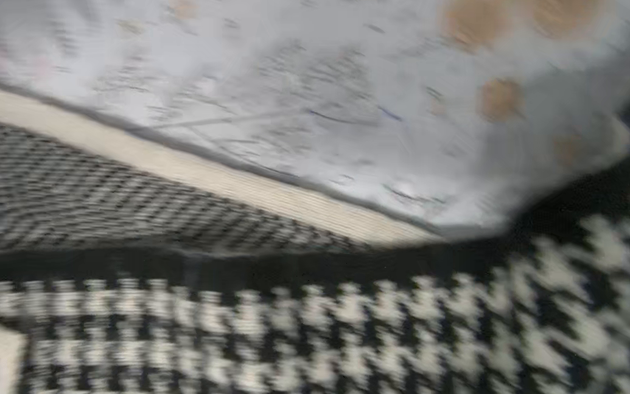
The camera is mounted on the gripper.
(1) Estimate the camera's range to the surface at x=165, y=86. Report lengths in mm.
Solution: 211
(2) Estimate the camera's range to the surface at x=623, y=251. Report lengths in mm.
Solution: 169
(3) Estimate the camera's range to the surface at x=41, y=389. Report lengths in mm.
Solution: 213
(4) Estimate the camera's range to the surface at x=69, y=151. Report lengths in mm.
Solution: 212
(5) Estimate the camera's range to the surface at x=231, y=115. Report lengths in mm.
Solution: 213
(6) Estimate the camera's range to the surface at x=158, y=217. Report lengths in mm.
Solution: 216
